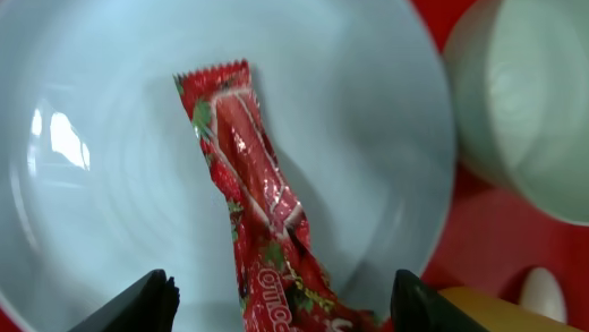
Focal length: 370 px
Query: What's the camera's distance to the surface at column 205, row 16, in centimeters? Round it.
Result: 14 cm
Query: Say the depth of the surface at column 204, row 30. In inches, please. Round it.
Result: 6 in
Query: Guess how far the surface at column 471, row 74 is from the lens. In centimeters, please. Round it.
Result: 14 cm
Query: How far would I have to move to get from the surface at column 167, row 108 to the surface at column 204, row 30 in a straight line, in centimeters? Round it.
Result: 3 cm
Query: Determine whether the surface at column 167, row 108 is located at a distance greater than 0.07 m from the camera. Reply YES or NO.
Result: YES
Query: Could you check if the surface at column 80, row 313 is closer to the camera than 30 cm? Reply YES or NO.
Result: YES
